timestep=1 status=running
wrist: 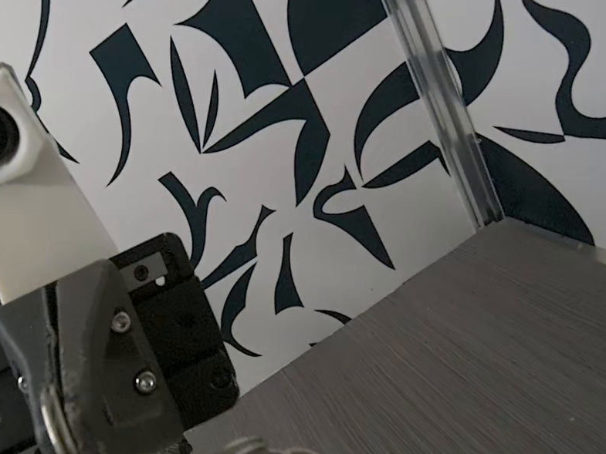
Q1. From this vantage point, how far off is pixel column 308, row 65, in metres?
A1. 0.707m.

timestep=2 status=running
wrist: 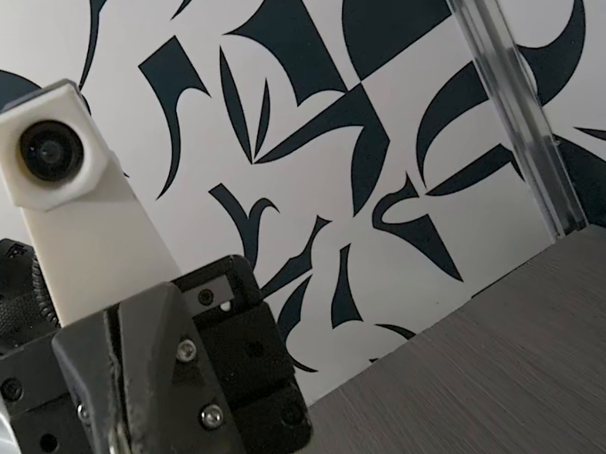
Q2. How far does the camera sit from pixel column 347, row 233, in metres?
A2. 0.745m.

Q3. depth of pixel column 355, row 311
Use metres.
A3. 0.780m.

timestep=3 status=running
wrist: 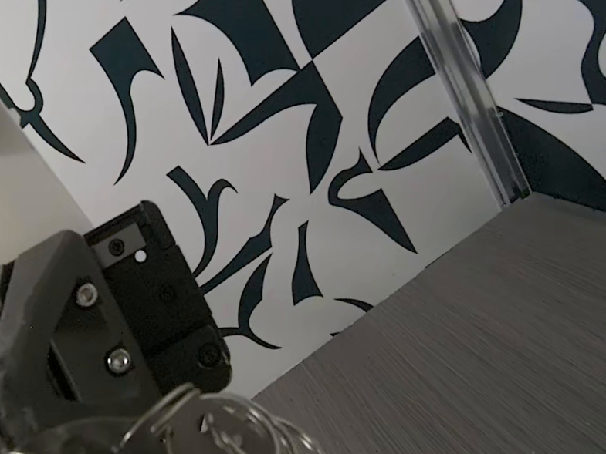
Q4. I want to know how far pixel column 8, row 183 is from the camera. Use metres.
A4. 0.153m.

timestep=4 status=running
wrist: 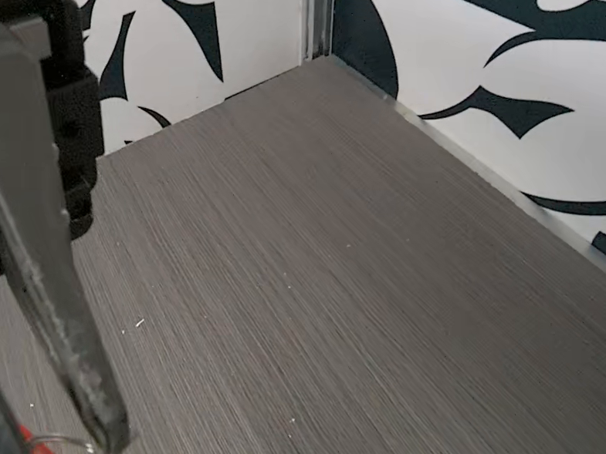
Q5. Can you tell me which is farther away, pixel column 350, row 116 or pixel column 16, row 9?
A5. Pixel column 350, row 116.

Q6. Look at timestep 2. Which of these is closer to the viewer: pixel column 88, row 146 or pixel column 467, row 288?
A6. Pixel column 88, row 146.

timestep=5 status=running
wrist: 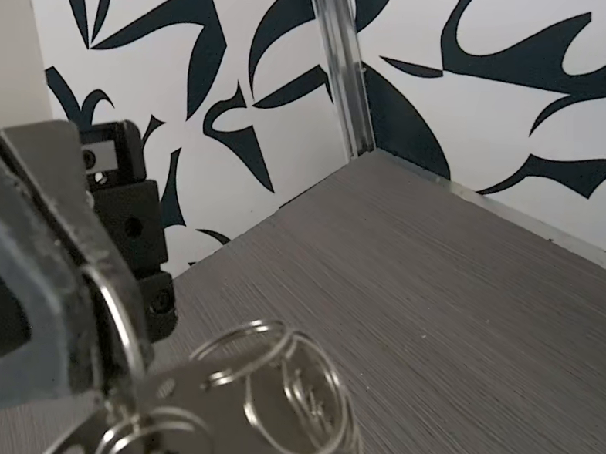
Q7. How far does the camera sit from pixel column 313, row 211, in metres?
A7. 0.715m.

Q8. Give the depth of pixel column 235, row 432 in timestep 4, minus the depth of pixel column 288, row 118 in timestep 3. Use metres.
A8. -0.284m.

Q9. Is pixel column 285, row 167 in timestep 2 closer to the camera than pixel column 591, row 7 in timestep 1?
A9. No.

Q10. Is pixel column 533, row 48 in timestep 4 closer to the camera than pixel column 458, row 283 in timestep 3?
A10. Yes.

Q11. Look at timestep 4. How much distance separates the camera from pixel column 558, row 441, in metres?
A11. 0.427m.

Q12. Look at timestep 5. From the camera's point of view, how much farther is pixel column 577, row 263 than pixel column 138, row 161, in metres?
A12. 0.400m.

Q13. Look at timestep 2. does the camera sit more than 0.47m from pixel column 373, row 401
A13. Yes.

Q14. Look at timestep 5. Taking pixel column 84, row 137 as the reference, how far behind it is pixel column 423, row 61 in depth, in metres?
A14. 0.510m.

